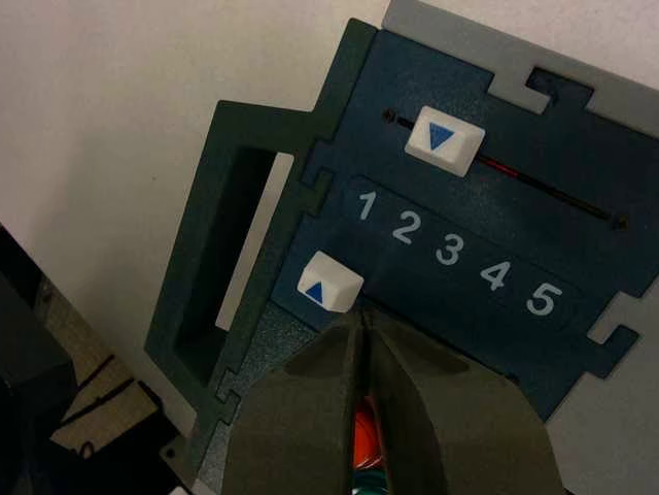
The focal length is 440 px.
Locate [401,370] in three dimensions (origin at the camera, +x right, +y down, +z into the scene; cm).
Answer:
(1.5, 2.6, 9.0)

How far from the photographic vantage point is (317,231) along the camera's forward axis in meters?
0.15

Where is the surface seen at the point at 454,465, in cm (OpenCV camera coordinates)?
(2.0, 3.4, 6.8)

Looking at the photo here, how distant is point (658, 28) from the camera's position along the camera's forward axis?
0.17m

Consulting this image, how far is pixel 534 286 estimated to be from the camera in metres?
0.13

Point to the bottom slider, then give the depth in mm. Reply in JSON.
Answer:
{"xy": [331, 282], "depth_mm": 139}

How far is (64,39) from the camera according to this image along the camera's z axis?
0.30m

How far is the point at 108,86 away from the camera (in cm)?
29.5

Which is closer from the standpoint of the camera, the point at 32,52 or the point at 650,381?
the point at 650,381

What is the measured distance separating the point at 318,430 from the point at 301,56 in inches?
8.32

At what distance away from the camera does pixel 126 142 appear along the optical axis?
11.70 inches

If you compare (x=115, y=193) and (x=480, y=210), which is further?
(x=115, y=193)

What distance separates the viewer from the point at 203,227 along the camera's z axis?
0.17m

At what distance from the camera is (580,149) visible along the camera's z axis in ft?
0.38

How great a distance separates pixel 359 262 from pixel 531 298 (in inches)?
2.11

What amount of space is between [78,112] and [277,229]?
0.24 meters

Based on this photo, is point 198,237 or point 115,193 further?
point 115,193

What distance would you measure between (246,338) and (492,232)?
10.0 cm
